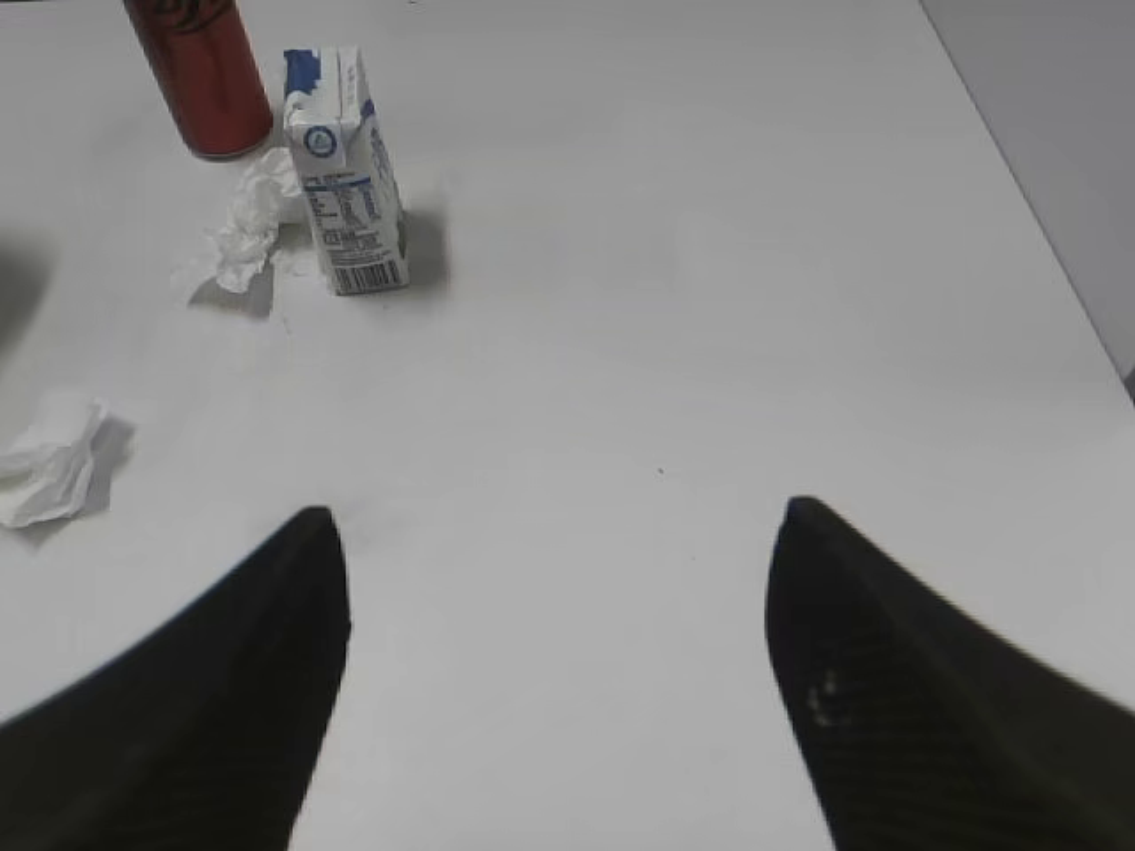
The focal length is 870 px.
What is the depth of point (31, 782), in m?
0.062
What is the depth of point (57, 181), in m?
0.511
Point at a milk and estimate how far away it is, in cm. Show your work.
Pixel: (337, 146)
Endpoints: (310, 50), (376, 289)
Size in the image = sqrt((376 - 310)**2 + (289 - 50)**2) = 248 px
True size ~ 11.5 cm
Depth = focal length * true size / size in the image = 870 * 11.5 / 248 = 40.3 cm
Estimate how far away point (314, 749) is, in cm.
10.7
